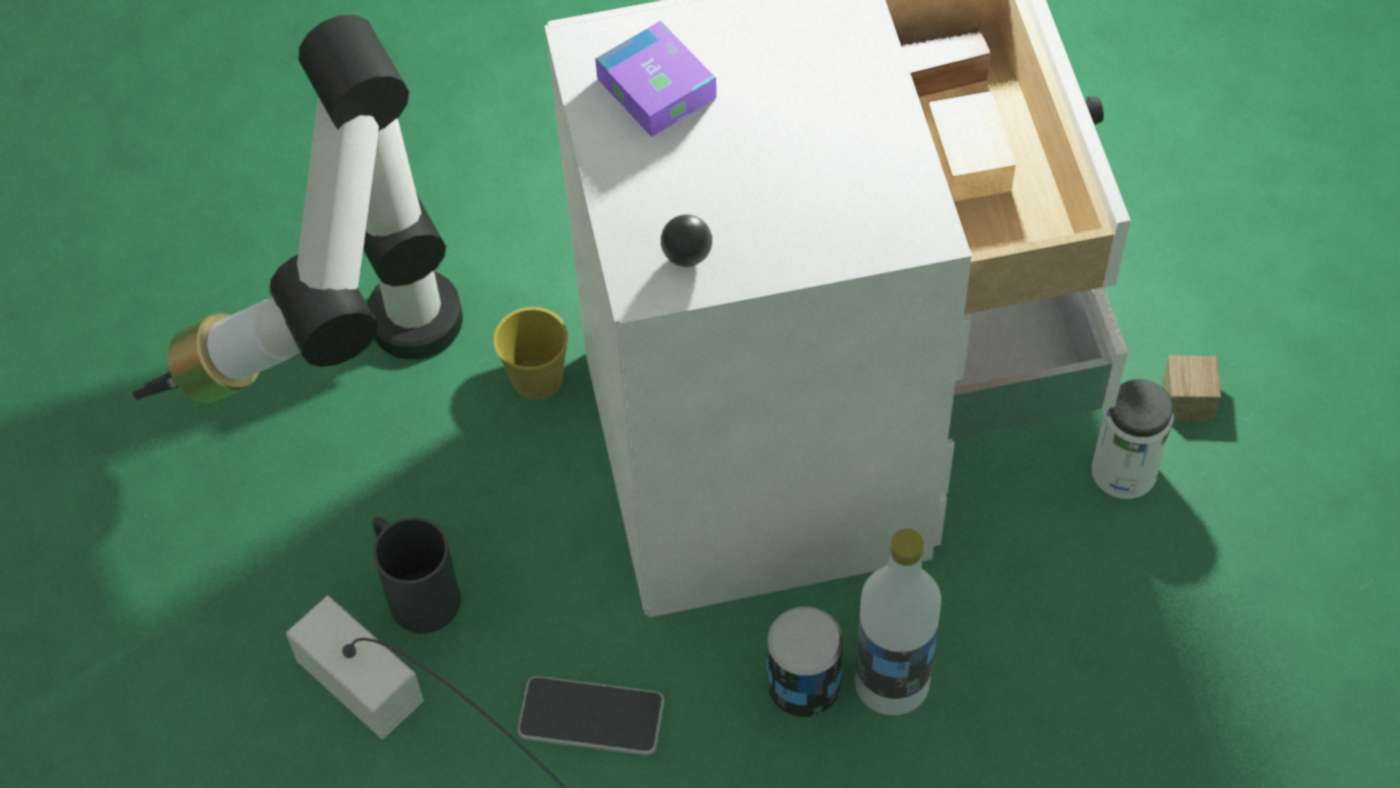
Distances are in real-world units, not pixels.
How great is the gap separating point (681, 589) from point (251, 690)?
45.4 centimetres

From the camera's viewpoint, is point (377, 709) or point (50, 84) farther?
point (50, 84)

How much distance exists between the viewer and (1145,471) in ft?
7.929

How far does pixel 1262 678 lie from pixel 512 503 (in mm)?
803

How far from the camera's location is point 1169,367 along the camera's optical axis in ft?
8.189

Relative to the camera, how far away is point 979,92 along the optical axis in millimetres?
2190

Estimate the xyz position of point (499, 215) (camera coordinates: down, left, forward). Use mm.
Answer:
(-207, 232, 2685)

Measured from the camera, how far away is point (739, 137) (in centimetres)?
203.5

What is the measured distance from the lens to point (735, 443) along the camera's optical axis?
214.5cm

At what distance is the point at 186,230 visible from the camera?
2.685 meters

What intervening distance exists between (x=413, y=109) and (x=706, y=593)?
75.0 cm

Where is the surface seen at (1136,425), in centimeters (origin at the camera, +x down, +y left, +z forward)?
(3.2, -44.3, 235.1)

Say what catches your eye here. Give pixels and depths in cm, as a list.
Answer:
- block (972, 146): 210.6 cm
- cube (1193, 387): 247.9 cm

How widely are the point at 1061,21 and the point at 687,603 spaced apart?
90.8 cm

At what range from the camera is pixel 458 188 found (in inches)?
106.56

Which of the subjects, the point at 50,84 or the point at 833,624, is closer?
the point at 833,624

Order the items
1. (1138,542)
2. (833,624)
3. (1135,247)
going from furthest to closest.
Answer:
(1135,247)
(1138,542)
(833,624)

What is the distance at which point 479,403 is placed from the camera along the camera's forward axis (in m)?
2.552
